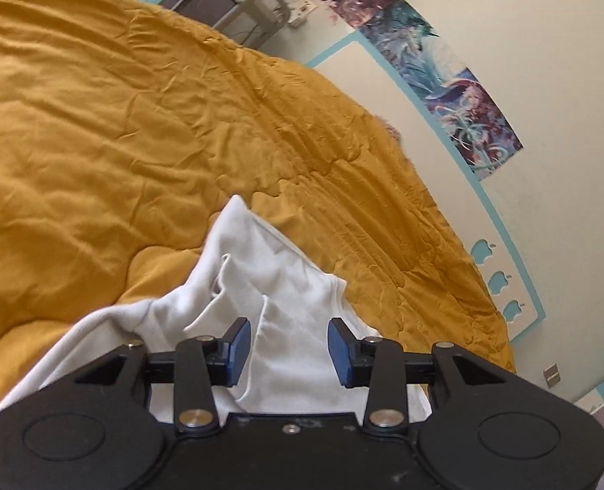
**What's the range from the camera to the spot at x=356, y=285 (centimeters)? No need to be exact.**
Estimated at 52 centimeters.

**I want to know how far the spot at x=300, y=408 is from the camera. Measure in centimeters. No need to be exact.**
Maybe 24 centimeters.

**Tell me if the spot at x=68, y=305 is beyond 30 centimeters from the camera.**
No

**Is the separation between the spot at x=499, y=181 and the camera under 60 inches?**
Yes

